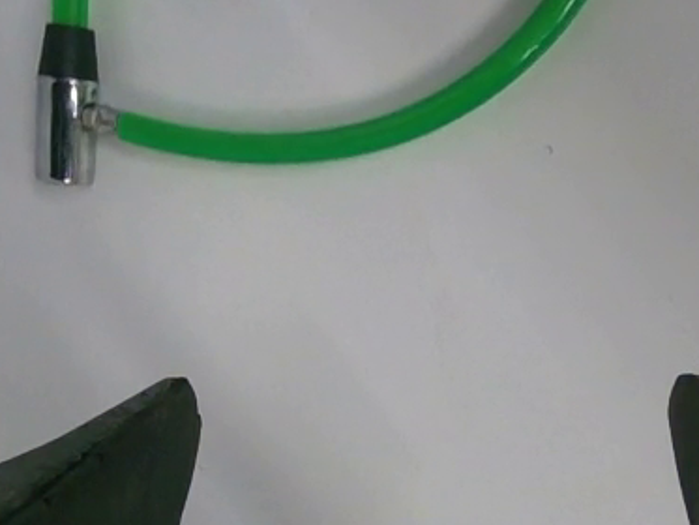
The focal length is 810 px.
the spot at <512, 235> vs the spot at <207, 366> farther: the spot at <207, 366>
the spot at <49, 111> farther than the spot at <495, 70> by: 5.5cm
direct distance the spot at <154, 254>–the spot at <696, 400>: 24.1cm
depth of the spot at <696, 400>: 12.9cm
